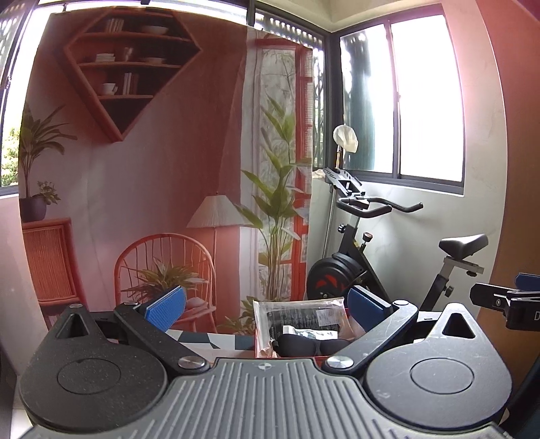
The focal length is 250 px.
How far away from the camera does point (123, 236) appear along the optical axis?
782mm

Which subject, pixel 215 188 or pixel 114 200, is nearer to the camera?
pixel 114 200

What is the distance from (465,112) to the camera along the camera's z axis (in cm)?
91.7

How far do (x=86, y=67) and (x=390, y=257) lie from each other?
179.8 centimetres

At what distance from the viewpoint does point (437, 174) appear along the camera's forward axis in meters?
1.259

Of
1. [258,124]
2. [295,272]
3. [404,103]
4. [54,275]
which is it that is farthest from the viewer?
[404,103]

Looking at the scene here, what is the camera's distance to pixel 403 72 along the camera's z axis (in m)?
1.294

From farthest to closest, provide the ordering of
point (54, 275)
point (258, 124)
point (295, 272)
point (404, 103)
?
point (404, 103) > point (295, 272) > point (258, 124) > point (54, 275)

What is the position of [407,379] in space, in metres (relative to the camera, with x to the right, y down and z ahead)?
(0.036, 0.039, 0.048)

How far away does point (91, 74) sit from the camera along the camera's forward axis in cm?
58.3

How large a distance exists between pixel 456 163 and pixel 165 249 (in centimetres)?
158.9

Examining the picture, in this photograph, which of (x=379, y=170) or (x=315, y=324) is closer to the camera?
(x=315, y=324)

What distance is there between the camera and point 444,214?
109.9 centimetres

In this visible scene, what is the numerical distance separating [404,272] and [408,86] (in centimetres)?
122.3

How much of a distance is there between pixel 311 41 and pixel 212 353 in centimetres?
224.5

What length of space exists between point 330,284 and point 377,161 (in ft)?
3.007

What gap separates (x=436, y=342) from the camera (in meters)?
0.060

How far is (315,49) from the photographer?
1694mm

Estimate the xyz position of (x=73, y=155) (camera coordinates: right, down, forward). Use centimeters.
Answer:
(-62.9, -23.9, 62.6)

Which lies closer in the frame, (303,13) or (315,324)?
(315,324)

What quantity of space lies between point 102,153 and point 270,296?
961 mm

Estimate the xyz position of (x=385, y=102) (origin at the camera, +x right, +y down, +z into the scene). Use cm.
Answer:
(85.5, -89.0, 148.4)

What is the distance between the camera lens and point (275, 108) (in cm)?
101.5
